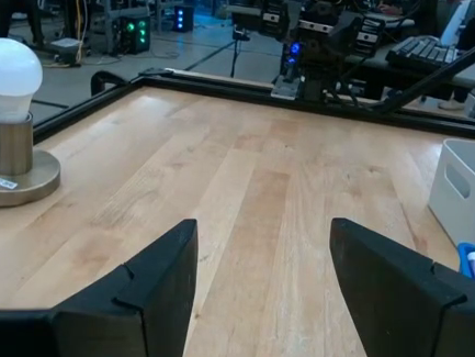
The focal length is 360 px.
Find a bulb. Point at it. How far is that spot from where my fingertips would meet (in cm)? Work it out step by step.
Where the fingertips would meet: at (262, 230), depth: about 11.0 cm
Bulb: at (6, 66), depth: about 32.1 cm
Ahead = object depth - fingertip depth = 32.1 - 11.0 = 21.1 cm
Right of the fingertips: about -21.5 cm
Down from the fingertips: about -11.2 cm
Total distance = sqrt(ahead^2 + right^2 + down^2) = sqrt(21.1^2 + (-21.5)^2 + (-11.2)^2) = 32.1 cm
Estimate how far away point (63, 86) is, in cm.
350.4
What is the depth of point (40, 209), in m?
0.369
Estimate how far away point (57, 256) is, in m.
0.313
